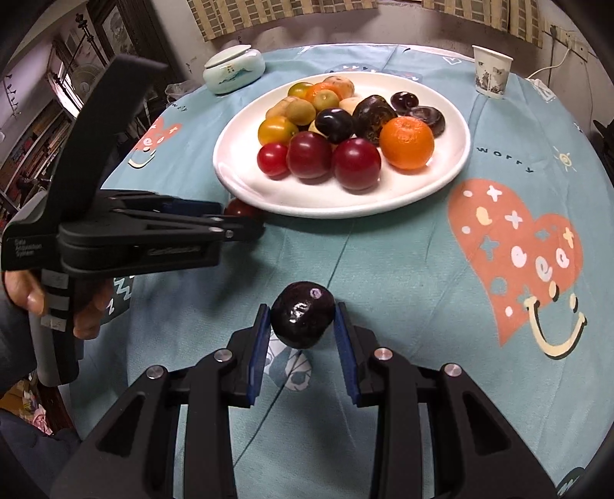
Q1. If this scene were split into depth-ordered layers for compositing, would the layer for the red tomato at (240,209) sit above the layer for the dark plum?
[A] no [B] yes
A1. A

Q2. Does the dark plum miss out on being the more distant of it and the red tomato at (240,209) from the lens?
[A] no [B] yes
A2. B

